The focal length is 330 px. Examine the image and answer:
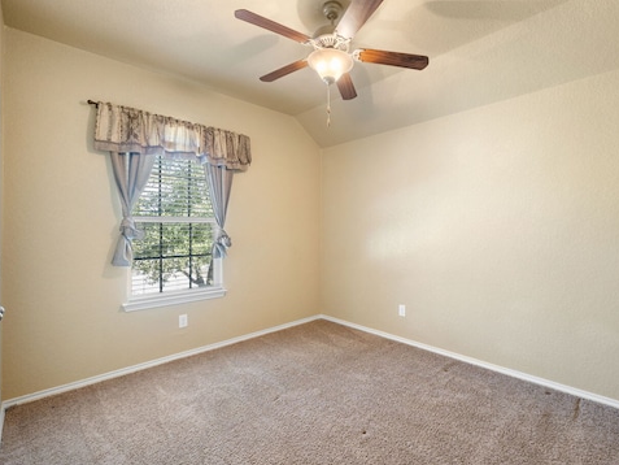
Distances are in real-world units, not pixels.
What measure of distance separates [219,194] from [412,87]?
216 centimetres

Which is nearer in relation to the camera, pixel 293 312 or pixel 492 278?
pixel 492 278

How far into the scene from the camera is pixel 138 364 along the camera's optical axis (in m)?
3.00

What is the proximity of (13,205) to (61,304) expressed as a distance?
2.61ft

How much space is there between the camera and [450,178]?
3137 mm

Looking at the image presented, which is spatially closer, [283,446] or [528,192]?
[283,446]

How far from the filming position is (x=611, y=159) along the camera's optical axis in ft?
7.35

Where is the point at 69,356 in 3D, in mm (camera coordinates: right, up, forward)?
(-1860, -961, 2662)

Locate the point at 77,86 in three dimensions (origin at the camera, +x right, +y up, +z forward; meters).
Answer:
(-1.83, 1.16, 2.66)

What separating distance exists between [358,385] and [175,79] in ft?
10.5

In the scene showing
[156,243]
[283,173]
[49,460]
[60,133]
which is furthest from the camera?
[283,173]

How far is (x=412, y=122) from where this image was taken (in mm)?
3393

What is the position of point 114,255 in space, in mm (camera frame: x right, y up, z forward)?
(-1623, -186, 2830)

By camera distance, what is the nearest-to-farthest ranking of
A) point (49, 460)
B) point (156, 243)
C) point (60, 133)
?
point (49, 460), point (60, 133), point (156, 243)

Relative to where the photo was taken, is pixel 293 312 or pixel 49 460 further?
pixel 293 312

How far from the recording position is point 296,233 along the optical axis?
165 inches

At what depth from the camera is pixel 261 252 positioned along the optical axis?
3.85 metres

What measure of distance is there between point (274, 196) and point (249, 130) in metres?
0.80

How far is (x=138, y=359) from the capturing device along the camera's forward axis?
3005 millimetres

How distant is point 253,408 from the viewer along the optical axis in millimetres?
2373

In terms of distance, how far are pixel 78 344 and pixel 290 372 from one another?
1.71 meters

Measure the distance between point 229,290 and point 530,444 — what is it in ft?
9.23

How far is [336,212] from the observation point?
426 cm
